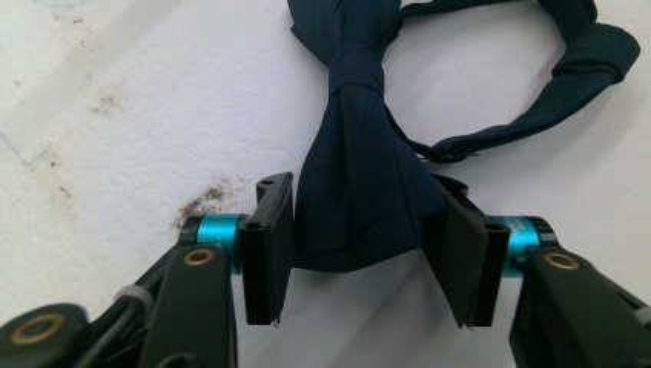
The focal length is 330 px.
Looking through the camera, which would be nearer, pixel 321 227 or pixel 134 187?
pixel 321 227

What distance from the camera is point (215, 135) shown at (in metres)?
0.133

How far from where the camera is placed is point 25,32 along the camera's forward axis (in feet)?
0.547

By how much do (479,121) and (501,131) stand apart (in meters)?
0.012

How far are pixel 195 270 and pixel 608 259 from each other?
0.118 metres

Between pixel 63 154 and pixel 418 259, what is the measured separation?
151mm

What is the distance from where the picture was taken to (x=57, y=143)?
14.4cm

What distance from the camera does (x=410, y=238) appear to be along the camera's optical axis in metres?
0.073

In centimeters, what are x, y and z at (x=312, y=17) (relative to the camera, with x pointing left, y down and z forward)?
(0.5, -5.7, 11.4)

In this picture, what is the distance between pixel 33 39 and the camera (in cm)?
16.5

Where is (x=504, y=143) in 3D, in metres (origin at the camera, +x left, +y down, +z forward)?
(-0.059, -0.013, 0.109)

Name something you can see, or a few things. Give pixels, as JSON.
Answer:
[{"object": "dark navy fabric bow tie", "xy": [361, 190]}]

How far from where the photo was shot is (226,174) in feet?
0.420

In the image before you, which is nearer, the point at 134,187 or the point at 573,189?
the point at 573,189

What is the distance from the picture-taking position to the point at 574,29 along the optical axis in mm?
118

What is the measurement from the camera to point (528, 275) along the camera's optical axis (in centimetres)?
6.6

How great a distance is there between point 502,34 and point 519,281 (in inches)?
3.68

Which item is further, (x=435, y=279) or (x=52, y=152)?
(x=52, y=152)
